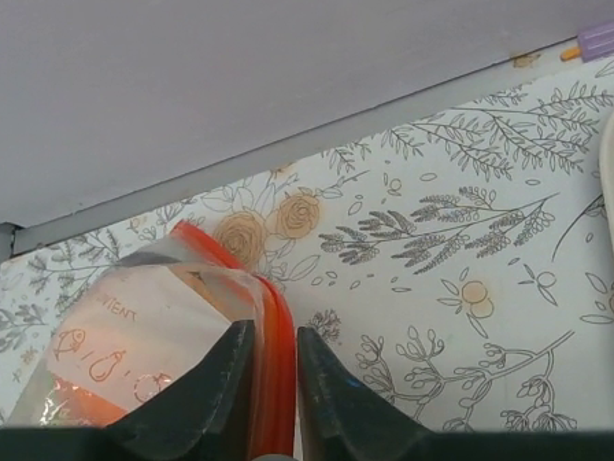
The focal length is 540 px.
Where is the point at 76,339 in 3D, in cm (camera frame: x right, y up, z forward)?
(-8.1, -3.8, 18.2)

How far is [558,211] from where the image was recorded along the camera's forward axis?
0.230m

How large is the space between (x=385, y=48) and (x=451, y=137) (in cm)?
5.4

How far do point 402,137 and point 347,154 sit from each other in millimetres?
30

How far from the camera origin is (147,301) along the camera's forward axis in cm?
18.4

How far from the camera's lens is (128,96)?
11.67 inches

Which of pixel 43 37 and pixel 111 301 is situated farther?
pixel 43 37

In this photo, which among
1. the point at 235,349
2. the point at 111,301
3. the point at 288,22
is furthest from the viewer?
the point at 288,22

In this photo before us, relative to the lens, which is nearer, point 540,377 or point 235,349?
point 235,349

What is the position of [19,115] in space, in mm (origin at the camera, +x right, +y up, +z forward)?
(-166, 66, 307)

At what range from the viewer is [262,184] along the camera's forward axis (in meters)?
0.313

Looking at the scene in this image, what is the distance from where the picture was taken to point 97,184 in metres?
0.381

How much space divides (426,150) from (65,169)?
24.3 centimetres

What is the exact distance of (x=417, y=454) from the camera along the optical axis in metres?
0.035

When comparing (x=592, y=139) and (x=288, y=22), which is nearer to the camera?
(x=592, y=139)

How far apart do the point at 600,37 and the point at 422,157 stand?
0.093m

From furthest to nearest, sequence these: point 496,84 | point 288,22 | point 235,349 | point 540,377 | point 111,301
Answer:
point 496,84 > point 288,22 > point 540,377 > point 111,301 > point 235,349

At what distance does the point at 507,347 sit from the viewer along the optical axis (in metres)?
0.222

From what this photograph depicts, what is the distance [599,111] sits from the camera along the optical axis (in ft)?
0.768

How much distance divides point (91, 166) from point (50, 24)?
0.128m

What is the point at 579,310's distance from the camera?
21.4cm

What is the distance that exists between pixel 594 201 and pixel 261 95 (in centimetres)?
17.2

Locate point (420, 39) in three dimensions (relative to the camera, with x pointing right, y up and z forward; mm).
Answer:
(54, 91, 266)
